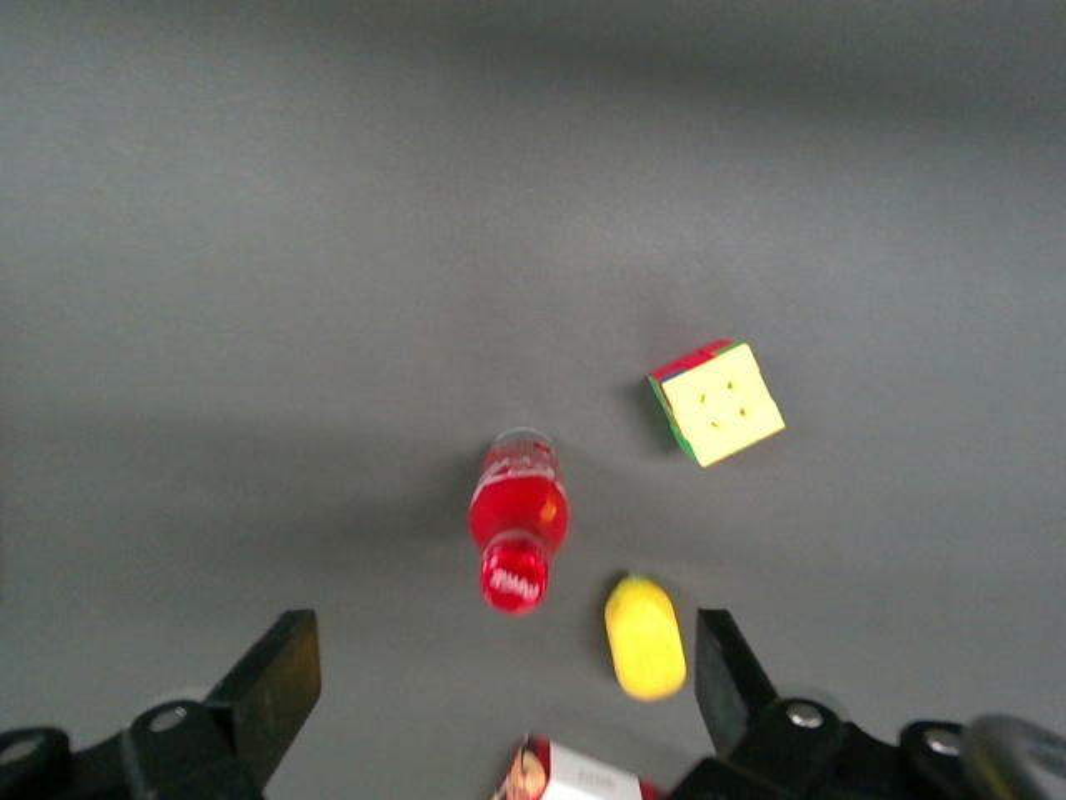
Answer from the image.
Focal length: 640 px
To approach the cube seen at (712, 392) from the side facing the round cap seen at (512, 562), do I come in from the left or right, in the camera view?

Left.

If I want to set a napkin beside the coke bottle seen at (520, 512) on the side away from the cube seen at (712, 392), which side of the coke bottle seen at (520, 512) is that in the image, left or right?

Left.

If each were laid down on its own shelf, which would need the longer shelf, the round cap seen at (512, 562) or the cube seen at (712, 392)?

The cube.

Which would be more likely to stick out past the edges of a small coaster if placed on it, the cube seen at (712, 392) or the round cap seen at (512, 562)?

The cube.

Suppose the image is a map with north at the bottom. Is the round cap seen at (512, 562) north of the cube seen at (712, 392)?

Yes.

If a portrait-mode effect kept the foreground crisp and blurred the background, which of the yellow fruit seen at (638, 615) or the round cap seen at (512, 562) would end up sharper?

The round cap.

